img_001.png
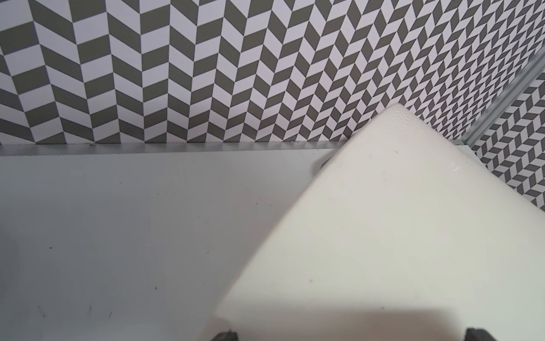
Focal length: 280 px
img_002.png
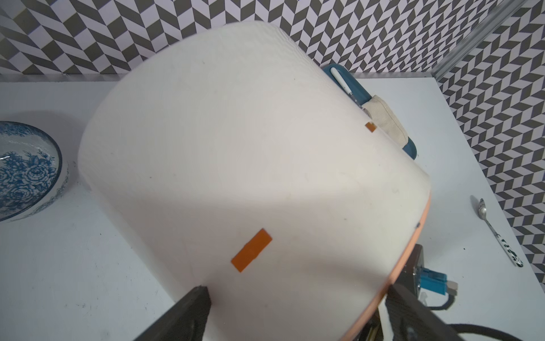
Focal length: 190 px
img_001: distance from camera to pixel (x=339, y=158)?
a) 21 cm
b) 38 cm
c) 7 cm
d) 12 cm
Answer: d) 12 cm
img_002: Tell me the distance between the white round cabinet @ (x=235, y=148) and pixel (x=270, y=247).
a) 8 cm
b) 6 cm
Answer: b) 6 cm
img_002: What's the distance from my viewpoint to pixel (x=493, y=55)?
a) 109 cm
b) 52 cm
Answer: b) 52 cm
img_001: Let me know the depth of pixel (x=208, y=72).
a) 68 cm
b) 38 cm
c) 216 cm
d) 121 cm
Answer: b) 38 cm
